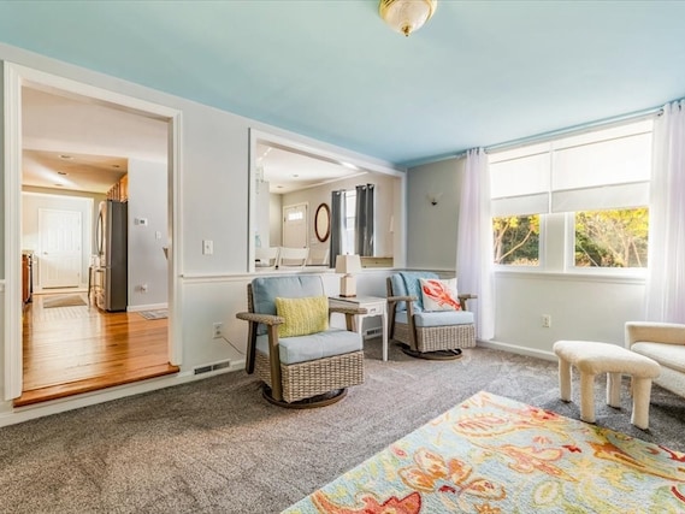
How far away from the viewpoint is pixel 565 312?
3.53 meters

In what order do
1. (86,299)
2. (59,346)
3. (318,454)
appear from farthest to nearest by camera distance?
(86,299) > (59,346) > (318,454)

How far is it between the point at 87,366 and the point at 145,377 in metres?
0.63

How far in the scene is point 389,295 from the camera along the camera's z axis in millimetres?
3867

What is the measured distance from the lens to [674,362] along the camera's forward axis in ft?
7.25

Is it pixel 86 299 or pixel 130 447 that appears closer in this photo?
pixel 130 447

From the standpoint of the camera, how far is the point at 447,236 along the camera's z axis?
4.45 metres

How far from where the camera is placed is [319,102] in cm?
289

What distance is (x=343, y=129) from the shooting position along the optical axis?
3.52 m

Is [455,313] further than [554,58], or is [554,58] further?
[455,313]

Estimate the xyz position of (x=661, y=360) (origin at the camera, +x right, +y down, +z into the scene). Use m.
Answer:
(2.16, 0.70, 2.31)

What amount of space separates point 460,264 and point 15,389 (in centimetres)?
412

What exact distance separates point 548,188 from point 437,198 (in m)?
1.29

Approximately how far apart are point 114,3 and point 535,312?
14.2ft

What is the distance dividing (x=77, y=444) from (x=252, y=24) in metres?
2.56

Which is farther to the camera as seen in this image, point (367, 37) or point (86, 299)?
point (86, 299)

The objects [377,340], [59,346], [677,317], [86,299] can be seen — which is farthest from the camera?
[86,299]

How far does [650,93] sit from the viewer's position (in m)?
2.71

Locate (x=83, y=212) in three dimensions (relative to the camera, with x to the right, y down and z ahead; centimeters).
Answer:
(-633, -109, 806)

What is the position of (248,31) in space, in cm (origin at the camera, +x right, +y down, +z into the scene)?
(-55, -131, 194)

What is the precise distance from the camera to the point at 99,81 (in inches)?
93.9

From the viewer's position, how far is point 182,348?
278 cm

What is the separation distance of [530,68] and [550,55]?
156 millimetres
